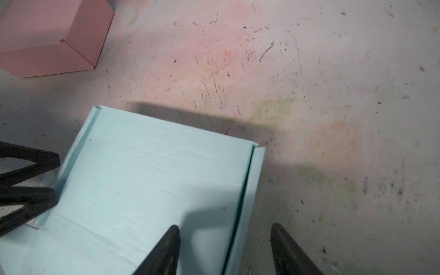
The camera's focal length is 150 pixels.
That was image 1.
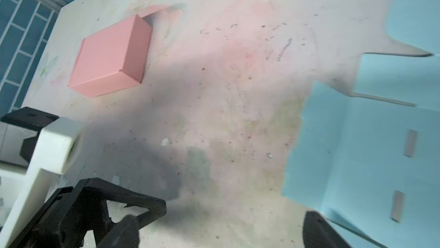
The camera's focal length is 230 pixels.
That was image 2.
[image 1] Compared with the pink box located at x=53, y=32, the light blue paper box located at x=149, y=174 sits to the right in the photo.
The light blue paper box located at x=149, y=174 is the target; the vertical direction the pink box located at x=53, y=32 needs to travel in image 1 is down.
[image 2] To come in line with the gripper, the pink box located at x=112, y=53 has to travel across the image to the right.
